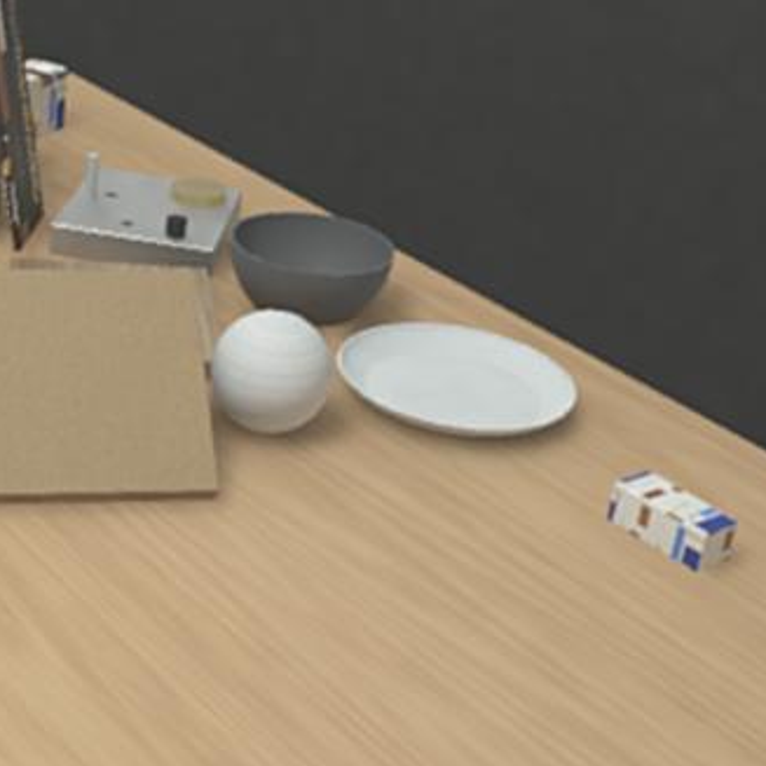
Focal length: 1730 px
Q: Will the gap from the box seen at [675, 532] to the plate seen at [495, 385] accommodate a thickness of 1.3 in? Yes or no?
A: Yes
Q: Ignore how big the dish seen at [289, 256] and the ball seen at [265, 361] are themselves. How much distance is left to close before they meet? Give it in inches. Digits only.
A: 3.6
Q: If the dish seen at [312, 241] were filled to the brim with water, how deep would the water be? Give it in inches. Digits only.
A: 1.5
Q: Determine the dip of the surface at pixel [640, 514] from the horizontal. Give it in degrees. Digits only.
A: 89
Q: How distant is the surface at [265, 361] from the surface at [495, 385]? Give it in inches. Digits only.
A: 7.2
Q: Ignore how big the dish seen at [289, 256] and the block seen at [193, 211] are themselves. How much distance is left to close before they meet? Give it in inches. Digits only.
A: 0.7
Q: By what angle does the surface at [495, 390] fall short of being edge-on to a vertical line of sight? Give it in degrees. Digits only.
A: 90
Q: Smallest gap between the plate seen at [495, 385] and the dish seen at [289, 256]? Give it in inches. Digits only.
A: 1.0
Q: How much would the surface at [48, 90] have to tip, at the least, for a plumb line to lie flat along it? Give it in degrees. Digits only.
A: 1
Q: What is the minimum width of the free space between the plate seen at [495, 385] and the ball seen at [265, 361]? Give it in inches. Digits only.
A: 1.0
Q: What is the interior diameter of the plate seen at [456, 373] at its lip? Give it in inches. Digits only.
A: 5.4
